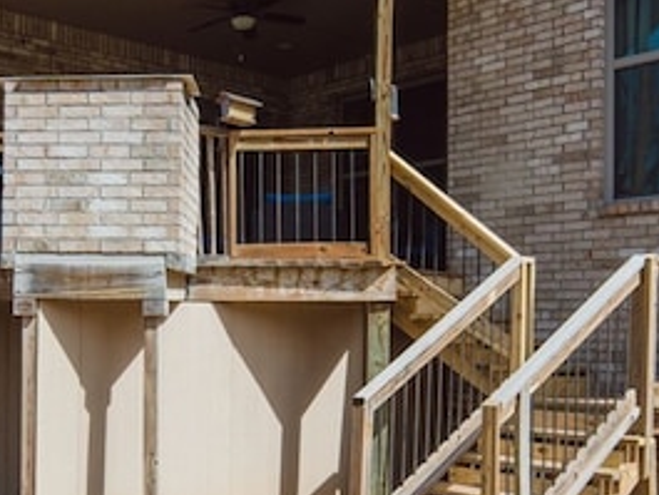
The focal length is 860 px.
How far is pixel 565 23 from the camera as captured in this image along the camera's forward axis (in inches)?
264

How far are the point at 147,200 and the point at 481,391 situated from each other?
2756 millimetres

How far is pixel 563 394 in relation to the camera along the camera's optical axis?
19.5 feet

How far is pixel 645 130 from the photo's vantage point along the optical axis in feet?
21.0

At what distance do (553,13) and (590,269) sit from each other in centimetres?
198

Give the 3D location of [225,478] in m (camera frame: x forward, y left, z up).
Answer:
(5.89, 0.73, -1.58)

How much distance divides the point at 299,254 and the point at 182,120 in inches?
51.0

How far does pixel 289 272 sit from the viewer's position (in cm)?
575

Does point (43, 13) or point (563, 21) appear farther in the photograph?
point (43, 13)

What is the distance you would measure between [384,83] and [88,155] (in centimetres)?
206

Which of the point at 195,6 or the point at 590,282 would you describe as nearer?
the point at 590,282

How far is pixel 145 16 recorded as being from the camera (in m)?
8.77

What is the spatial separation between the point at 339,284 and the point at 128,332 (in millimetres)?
1438

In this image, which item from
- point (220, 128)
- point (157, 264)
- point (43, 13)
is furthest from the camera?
point (43, 13)

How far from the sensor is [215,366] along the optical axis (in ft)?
19.1

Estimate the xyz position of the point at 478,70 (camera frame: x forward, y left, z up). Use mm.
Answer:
(7206, -1206, 1467)

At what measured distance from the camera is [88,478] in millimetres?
5278

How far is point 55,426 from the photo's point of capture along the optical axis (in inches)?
200

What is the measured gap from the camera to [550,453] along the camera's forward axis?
532 cm

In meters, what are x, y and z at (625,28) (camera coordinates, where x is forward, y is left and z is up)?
(6.51, -2.14, 1.61)

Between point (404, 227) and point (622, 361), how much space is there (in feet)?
12.2

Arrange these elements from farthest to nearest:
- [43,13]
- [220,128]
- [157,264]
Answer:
[43,13] → [220,128] → [157,264]

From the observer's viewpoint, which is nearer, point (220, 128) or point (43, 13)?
point (220, 128)
